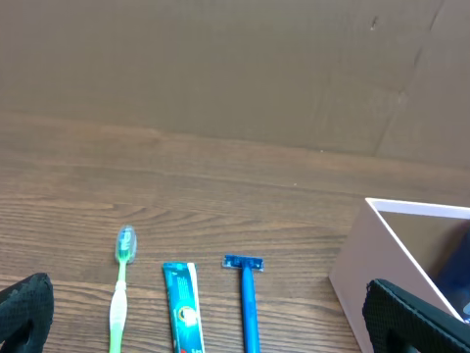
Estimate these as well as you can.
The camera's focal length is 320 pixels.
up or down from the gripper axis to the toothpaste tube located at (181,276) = down
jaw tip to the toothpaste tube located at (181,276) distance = 21.4 cm
